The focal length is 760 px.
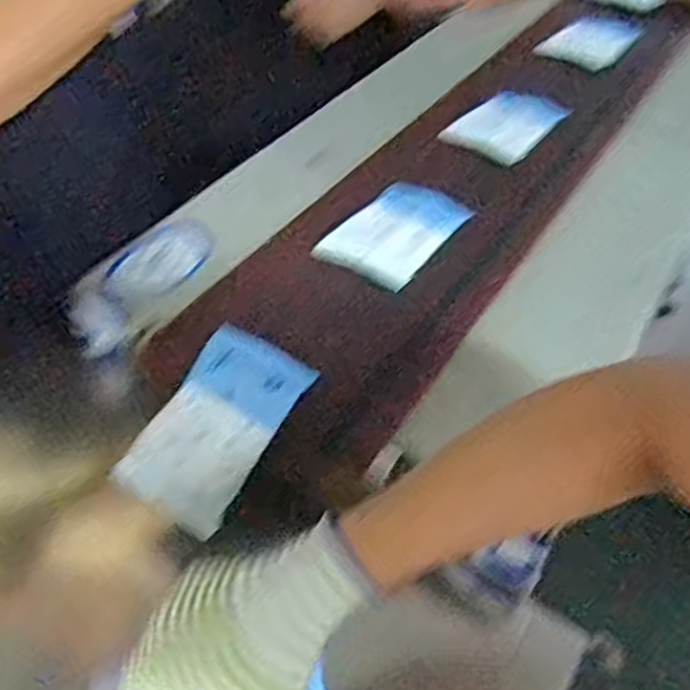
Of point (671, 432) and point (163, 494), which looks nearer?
point (671, 432)

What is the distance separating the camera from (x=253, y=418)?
0.536m

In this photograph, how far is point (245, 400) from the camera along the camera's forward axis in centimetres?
54.1

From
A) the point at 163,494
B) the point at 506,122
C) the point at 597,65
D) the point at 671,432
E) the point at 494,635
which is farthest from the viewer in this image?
the point at 597,65

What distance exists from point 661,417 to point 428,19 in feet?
3.125

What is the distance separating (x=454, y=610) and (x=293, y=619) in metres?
0.261

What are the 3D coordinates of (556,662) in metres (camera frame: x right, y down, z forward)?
(0.166, 0.249, 0.584)

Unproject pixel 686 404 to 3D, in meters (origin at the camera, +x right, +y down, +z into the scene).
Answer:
(0.161, 0.028, 0.351)

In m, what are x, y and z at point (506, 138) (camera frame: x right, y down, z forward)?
(0.174, -0.222, 0.814)

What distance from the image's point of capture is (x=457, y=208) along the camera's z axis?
707 mm

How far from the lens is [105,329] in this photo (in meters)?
0.659

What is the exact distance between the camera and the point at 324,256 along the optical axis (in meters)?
0.670

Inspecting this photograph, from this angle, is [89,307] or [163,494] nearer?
[163,494]

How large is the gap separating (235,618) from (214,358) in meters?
0.223

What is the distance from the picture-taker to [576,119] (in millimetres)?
1055

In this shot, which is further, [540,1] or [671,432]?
[540,1]

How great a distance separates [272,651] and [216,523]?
0.159m

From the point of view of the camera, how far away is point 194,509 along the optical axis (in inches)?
20.43

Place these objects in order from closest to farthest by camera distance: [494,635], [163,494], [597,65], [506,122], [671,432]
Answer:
[671,432] → [163,494] → [494,635] → [506,122] → [597,65]

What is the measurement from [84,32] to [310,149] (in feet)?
0.999

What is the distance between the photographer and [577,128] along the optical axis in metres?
1.064

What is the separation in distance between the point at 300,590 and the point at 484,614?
0.887 feet

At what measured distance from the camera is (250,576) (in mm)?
398
